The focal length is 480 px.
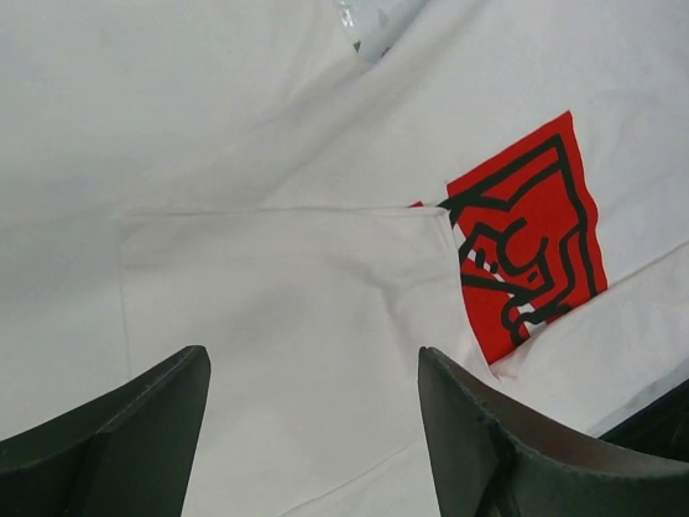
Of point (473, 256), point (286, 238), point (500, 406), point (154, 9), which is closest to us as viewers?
point (500, 406)

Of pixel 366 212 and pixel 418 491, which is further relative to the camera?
pixel 418 491

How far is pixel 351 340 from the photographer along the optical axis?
290mm

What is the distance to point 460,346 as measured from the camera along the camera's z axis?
327 mm

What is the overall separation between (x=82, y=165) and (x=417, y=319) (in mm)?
204

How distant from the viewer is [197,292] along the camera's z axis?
248 mm

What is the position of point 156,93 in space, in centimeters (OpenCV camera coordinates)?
(-8.6, -7.5, 22.0)

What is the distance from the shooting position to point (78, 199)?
21.7cm

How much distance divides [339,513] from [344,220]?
20.1cm

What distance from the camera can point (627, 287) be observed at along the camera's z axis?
0.383 metres

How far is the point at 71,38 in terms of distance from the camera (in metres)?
0.203

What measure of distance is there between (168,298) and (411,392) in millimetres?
169

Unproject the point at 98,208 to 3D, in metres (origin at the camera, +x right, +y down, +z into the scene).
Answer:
(-0.114, -0.023, 0.221)

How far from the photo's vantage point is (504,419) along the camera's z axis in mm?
88

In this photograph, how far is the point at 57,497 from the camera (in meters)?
0.065

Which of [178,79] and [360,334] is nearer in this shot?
[178,79]

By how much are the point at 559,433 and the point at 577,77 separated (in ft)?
0.973

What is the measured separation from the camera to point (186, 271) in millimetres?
243

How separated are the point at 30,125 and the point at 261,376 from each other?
166mm

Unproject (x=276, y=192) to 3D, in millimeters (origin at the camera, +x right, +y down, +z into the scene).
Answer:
(-35, -34, 253)

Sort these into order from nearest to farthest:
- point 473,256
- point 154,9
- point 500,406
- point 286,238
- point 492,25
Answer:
1. point 500,406
2. point 154,9
3. point 286,238
4. point 492,25
5. point 473,256

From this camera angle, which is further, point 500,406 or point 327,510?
point 327,510

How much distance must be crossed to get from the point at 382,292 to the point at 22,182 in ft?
0.625
